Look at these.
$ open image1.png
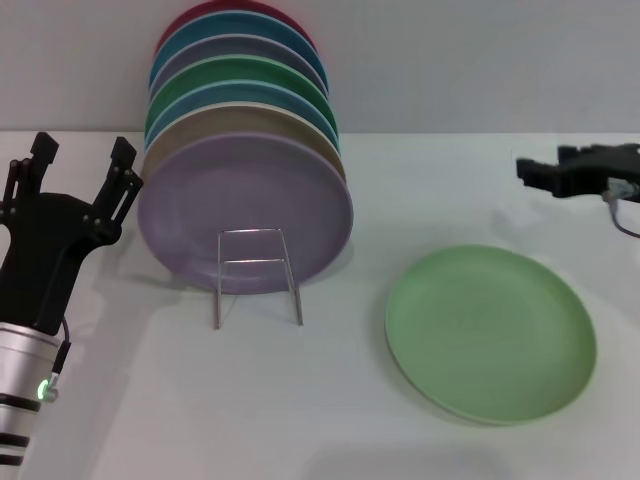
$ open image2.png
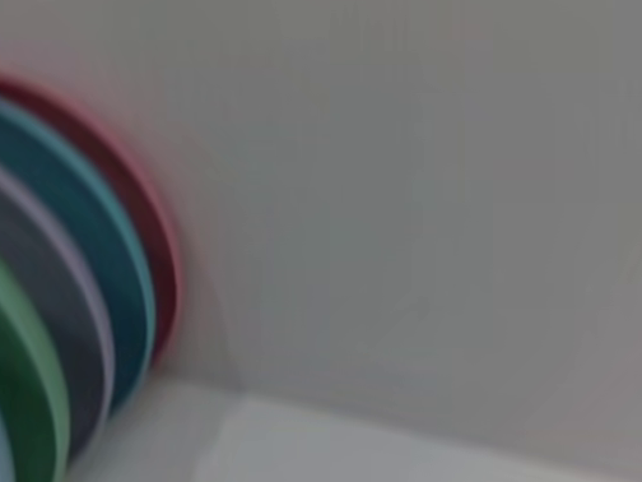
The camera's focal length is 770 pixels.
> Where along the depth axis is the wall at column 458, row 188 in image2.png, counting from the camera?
roughly 0.317 m
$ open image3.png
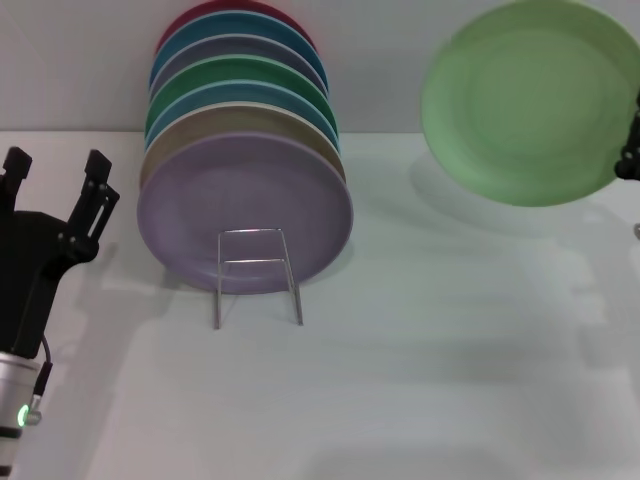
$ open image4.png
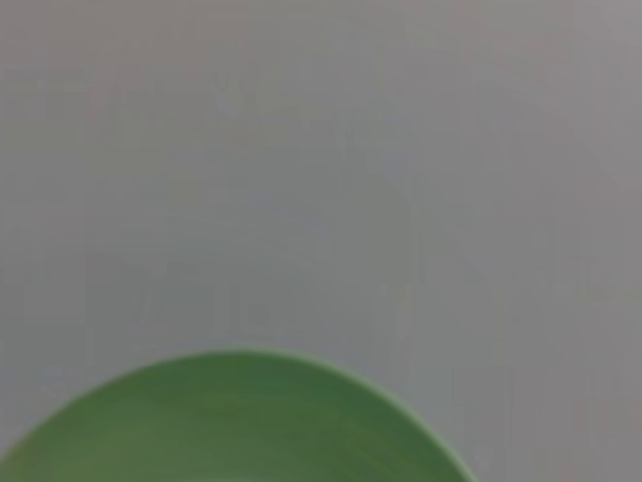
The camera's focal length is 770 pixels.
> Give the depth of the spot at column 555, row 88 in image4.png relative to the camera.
roughly 0.430 m
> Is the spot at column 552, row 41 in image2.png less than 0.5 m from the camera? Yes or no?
yes
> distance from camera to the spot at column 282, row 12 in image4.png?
roughly 0.435 m
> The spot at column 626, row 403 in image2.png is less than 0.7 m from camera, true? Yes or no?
yes
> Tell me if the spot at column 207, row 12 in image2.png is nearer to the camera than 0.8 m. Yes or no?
yes
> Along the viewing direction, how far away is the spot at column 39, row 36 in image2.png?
roughly 0.363 m
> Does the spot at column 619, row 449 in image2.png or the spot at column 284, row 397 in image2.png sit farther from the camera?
the spot at column 284, row 397 in image2.png
